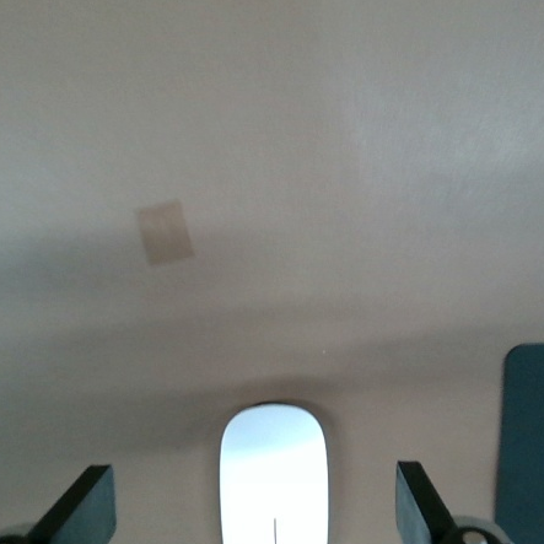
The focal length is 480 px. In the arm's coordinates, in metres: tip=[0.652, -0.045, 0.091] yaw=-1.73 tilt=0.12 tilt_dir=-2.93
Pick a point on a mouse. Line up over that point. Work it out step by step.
Mouse: at (274, 447)
Going straight down, the gripper lands at: (260, 368)
Error right in the picture ≈ 0.006 m
Error up in the picture ≈ -0.040 m
Picture right, in the arm's axes = (cos(yaw), sin(yaw)) = (cos(-1.73), sin(-1.73)) = (-0.159, -0.987)
Picture up, in the arm's axes = (-sin(yaw), cos(yaw)) = (0.987, -0.159)
Move = error right * picture right + error up * picture up = 0.006 * (-0.159, -0.987) + (-0.040) * (0.987, -0.159) = (-0.040, 0.000) m
Goal = tip + move = (0.652, -0.045) + (-0.040, 0.000) = (0.612, -0.045) m
Length of the move = sqrt((-0.040)^2 + 0.000^2) = 0.040 m
Already lined up (within 0.02 m)? 0.040 >= 0.02, so no
